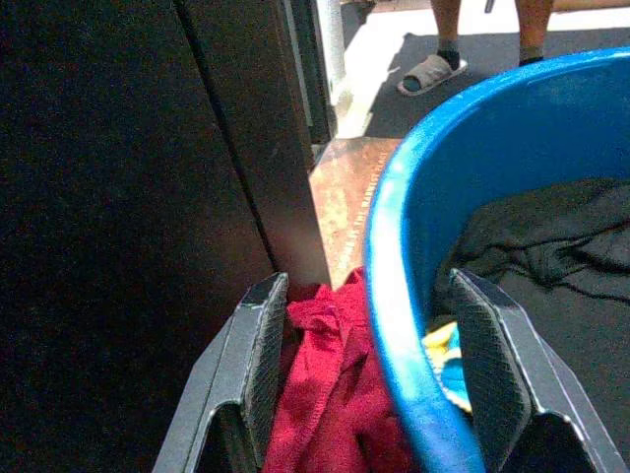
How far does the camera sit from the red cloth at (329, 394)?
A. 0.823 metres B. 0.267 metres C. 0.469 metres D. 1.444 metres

B

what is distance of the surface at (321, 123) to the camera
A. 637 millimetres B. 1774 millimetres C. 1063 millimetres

C

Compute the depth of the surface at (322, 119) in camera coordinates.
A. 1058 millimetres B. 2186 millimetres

A

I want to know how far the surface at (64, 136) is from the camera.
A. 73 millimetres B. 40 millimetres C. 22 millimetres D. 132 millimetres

D

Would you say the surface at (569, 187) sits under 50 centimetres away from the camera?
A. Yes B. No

A

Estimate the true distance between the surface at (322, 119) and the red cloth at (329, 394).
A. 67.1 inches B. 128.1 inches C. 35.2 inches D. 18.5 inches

C

